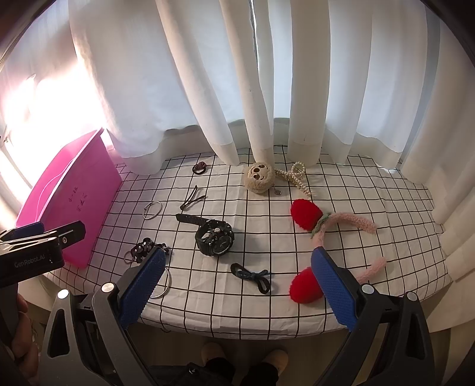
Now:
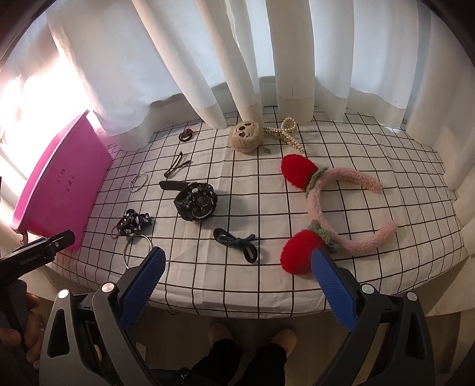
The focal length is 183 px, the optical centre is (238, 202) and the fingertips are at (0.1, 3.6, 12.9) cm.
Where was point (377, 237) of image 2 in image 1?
[369, 272]
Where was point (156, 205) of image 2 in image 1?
[171, 236]
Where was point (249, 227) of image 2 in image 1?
[262, 263]
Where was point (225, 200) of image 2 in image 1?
[240, 238]
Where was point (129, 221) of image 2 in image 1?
[146, 250]
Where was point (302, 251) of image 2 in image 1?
[308, 284]
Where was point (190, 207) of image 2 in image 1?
[212, 244]
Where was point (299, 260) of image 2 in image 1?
[305, 291]
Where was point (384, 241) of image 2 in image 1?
[374, 275]
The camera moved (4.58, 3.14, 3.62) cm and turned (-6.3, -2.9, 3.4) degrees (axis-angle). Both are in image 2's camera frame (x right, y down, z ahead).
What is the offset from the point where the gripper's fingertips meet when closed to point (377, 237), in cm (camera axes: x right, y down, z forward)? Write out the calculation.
In image 1: (369, 272)
Lens distortion: too large to triangulate
Estimated depth ≈ 20.8 cm
Right of the camera ≈ 20.5 cm
Down from the camera ≈ 5.2 cm
From the fingertips = (right, down, depth) − fingertips = (20.5, 5.2, 20.8) − (0.1, 3.6, 12.9) = (20.4, 1.6, 7.9) cm
Between the fingers? no
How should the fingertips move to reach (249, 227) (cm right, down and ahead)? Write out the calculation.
In image 1: (262, 263)
Lens distortion: small
Without the rotation = (262, 263) rotated by (6.3, 2.9, -3.4) degrees = (274, 240)
Shift in x = 274 − 249 = 25 px
Pixels from centre = 274 − 238 = 36 px
Depth = (focal length × move right − pixels from centre × move ahead) / shift = (183 × 4.58 − 36 × 3.62) / 25 = (838.14 − 130.32) / 25 = 707.82 / 25 = 28.3 cm
Right of the camera = (x − centre x) × depth / focal length = (249 − 238) × 28.3 / 183 = 1.7 cm
Down from the camera = (y − centre y) × depth / focal length = (227 − 202) × 28.3 / 183 = 3.9 cm
From the fingertips = (right, down, depth) − fingertips = (1.7, 3.9, 28.3) − (0.1, 3.6, 12.9) = (1.6, 0.3, 15.4) cm
Between the fingers? no
